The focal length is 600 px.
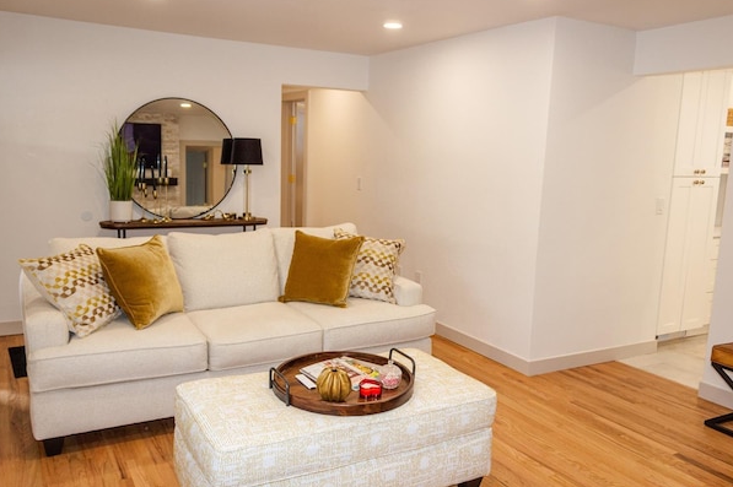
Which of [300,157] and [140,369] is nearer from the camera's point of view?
[140,369]

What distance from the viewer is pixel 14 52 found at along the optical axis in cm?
434

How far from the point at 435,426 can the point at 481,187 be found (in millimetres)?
2430

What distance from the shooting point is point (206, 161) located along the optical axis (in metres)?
5.12

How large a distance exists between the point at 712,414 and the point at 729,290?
2.44 ft

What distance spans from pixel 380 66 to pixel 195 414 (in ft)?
13.6

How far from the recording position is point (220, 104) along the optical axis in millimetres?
5146

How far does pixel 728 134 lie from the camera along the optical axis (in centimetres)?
493

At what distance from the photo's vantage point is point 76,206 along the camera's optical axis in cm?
468

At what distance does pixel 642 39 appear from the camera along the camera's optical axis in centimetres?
413

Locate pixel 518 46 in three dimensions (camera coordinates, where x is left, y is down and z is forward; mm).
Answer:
(-1029, -1336, 4056)

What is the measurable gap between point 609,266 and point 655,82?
1.35m

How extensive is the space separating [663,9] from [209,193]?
143 inches

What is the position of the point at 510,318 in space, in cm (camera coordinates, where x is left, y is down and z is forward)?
(-101, 53, 423)

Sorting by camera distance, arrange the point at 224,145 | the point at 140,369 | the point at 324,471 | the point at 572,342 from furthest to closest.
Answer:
the point at 224,145 > the point at 572,342 > the point at 140,369 > the point at 324,471

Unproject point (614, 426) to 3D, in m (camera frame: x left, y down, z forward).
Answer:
(-1.38, 1.02, 3.34)

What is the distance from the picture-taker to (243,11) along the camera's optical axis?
3.96m

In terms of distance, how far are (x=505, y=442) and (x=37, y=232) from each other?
3.70 metres

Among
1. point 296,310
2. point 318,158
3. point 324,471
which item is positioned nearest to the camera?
point 324,471

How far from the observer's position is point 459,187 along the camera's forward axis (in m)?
4.64

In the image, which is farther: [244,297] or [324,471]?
[244,297]

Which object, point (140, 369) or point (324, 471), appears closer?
point (324, 471)

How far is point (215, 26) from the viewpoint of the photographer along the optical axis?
449 centimetres
